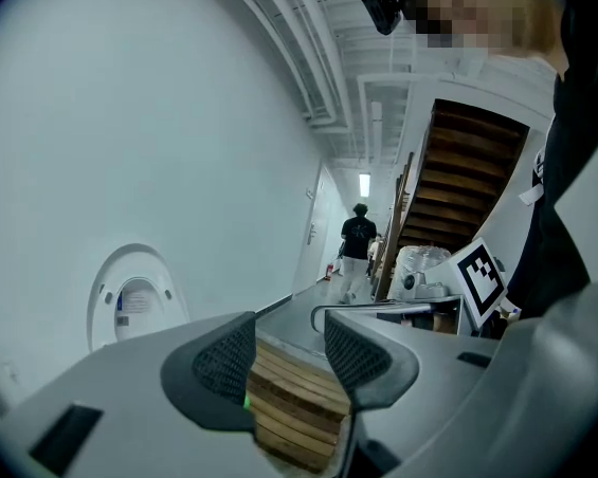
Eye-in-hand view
**For this image, is the camera closer to point (265, 257) or not, when compared with point (312, 375)?**
No.

**Is it point (248, 264) or point (308, 182) that's farther from the camera?**
Point (308, 182).

**Tell me how far it is between point (312, 375) and point (310, 128).**
Roughly 8.2 feet.

